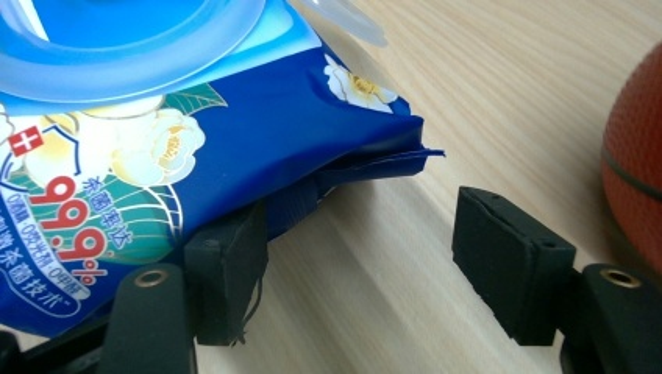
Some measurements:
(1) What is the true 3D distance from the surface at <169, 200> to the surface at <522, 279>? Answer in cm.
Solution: 7.7
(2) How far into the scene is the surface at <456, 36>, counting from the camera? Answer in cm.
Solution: 20.7
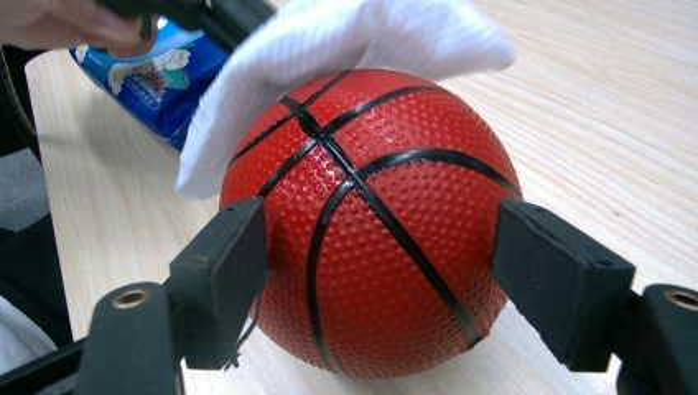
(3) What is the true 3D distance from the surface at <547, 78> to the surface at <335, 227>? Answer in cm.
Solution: 29.5
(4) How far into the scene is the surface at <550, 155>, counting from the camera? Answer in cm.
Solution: 25.0
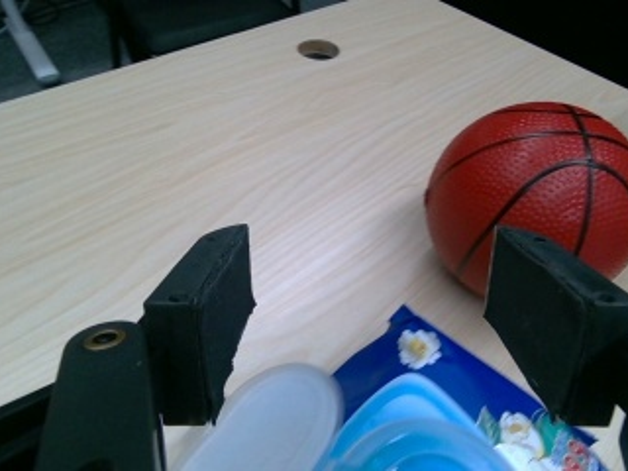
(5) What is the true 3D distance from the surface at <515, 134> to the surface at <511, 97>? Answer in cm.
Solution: 26.8
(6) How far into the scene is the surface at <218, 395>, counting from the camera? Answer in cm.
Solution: 8.0
